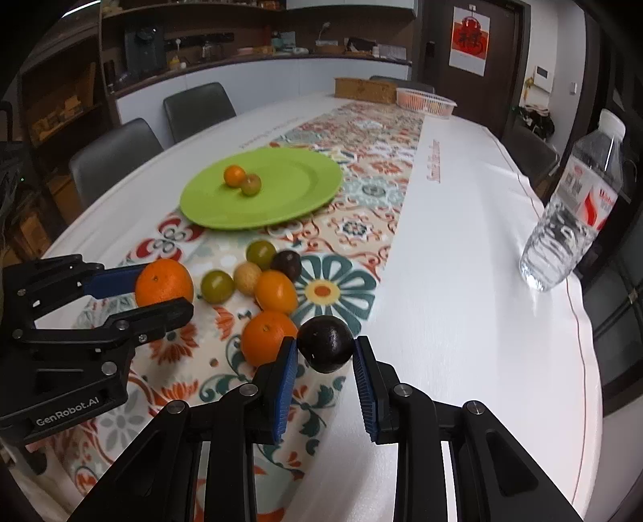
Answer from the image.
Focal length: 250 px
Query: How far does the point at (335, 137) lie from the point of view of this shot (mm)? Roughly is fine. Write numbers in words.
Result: Four hundred sixty-three millimetres
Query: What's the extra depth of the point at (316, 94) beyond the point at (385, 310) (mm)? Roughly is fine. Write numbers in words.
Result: Seven hundred nineteen millimetres
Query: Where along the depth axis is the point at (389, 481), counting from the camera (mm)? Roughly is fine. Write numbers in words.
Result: One hundred eleven millimetres
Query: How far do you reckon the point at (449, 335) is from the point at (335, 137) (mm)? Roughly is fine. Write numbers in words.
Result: Four hundred fifty millimetres
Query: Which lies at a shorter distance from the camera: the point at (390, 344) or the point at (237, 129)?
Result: The point at (390, 344)
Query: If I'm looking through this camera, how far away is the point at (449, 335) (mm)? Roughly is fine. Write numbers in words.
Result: One hundred seventy-nine millimetres
